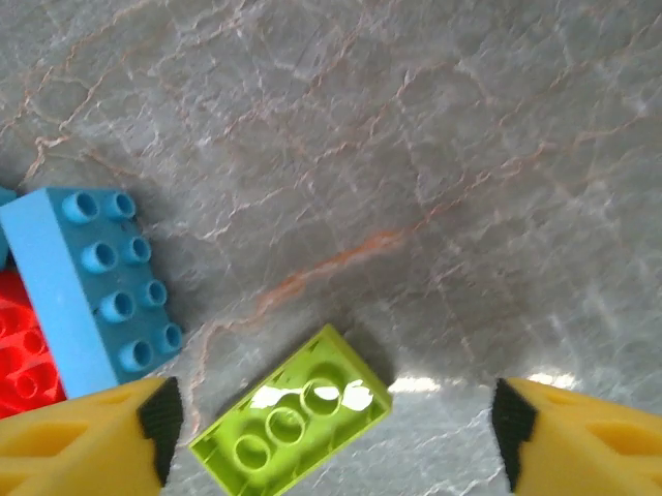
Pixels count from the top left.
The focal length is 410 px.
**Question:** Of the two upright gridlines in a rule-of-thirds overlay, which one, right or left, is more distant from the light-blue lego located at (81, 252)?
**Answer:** Right

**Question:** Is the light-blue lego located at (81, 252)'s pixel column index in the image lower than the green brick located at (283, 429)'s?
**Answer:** Yes

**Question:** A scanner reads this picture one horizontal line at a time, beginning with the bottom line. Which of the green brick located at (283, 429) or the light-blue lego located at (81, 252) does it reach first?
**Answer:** The green brick

